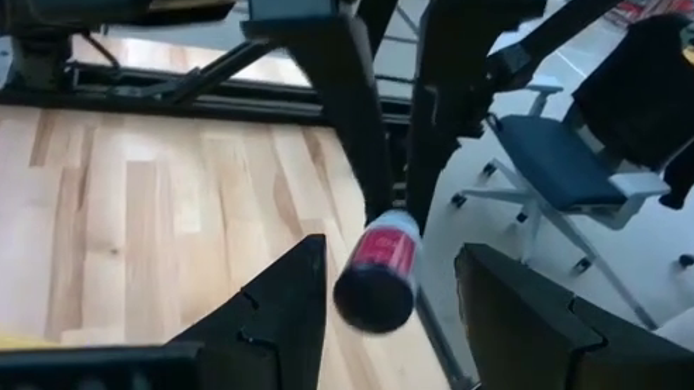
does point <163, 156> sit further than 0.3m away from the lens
Yes
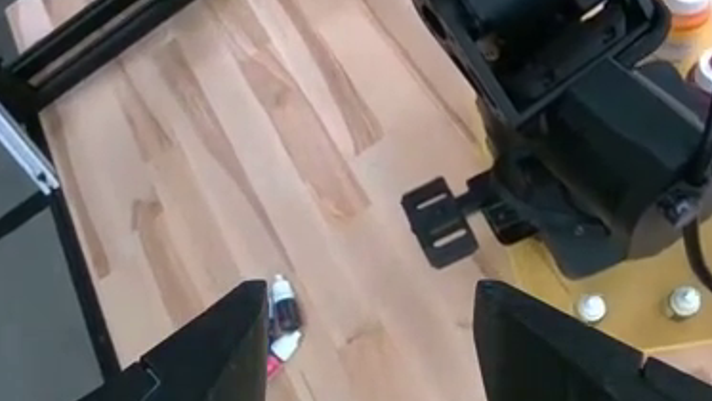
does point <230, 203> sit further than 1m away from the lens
No
